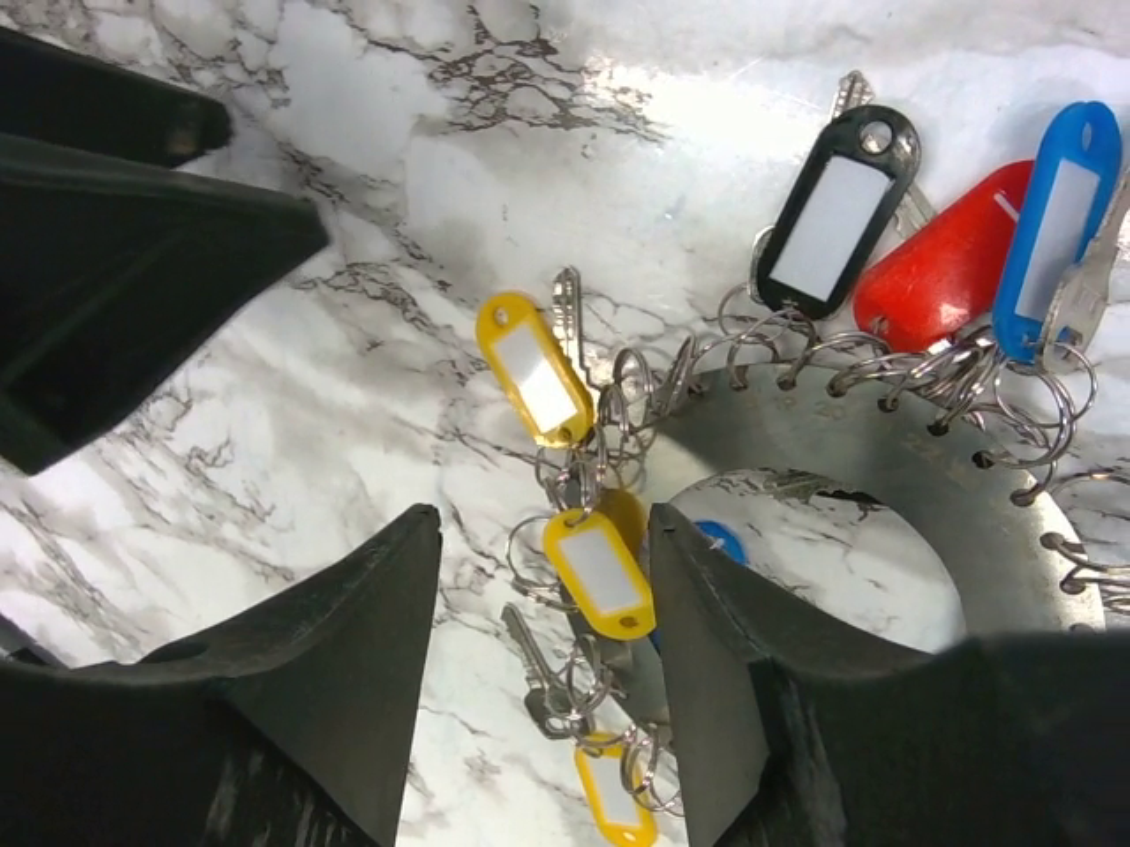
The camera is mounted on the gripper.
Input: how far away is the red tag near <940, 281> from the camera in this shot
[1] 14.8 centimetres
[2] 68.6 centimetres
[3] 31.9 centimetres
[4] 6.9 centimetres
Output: [1]
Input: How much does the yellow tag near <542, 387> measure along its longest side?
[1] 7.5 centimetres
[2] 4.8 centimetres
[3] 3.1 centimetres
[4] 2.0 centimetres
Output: [2]
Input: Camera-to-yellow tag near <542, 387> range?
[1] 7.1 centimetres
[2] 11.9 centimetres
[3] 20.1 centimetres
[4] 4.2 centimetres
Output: [3]
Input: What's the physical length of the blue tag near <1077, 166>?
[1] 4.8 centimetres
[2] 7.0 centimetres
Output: [1]
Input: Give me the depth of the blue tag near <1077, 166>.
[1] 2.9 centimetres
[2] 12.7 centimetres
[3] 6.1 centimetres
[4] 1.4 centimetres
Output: [2]
